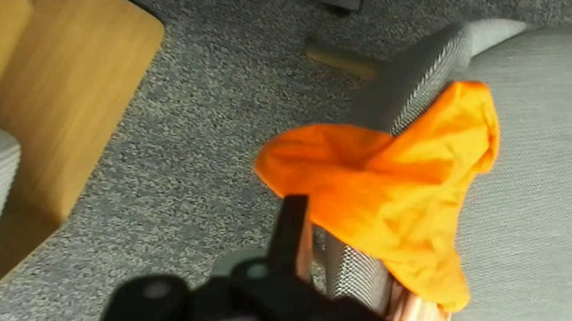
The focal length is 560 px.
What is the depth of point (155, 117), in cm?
112.4
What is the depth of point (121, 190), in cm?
115.0
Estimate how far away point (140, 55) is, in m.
1.069
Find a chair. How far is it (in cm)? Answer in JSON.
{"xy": [570, 180], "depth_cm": 71.0}
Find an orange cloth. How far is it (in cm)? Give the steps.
Pixel: (394, 188)
Opposite edges: (350, 246), (471, 81)
Size in pixels = √((471 − 350)² + (246 − 81)²) = 205 px
True size ≈ 13.9 cm
Depth = focal length × true size ÷ size in pixels = 560 × 13.9 ÷ 205 = 38.0 cm
